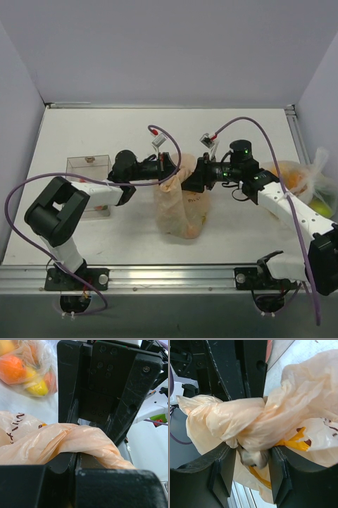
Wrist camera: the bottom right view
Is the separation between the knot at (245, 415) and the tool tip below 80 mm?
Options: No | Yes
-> Yes
